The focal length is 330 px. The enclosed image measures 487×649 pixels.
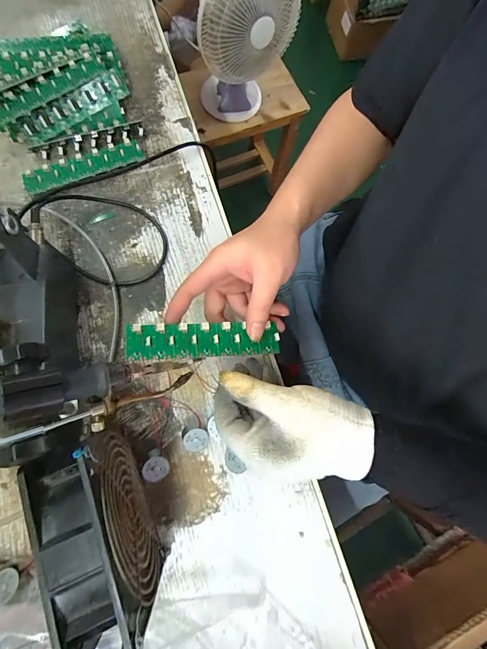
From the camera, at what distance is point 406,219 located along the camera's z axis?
0.303 meters

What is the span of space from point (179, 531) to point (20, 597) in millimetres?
131

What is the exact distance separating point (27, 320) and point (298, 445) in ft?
0.798

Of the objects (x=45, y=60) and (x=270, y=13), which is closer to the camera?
(x=45, y=60)

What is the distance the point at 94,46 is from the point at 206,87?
477mm

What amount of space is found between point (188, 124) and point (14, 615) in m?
0.502

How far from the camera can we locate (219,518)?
12.73 inches

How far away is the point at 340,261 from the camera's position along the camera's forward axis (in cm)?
41.0

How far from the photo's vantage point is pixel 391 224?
12.62 inches

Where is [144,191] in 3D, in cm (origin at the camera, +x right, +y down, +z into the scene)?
(-12.0, -16.3, 38.0)

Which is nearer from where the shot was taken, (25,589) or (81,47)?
(25,589)

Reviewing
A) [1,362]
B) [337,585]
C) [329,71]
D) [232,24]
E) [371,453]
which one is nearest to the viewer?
[1,362]

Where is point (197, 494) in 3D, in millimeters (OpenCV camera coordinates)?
(-44, 155, 327)

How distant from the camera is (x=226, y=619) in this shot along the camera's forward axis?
12.08 inches

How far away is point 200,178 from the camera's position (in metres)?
0.388

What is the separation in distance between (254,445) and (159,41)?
20.77 inches

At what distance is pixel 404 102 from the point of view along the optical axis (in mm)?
306

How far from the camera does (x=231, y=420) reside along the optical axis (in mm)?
281

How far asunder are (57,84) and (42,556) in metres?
0.450

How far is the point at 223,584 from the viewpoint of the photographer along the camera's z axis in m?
0.312

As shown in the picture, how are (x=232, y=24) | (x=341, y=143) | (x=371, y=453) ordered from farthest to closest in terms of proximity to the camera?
1. (x=232, y=24)
2. (x=341, y=143)
3. (x=371, y=453)

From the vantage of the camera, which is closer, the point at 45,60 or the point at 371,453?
the point at 371,453

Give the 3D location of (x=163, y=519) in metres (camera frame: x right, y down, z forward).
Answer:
(-0.074, 0.175, 0.321)
